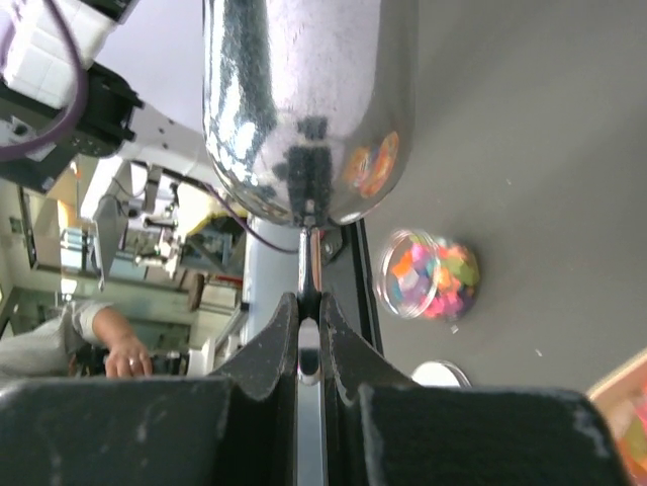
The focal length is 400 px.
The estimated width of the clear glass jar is 3.9 inches.
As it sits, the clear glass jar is 2.0 inches tall.
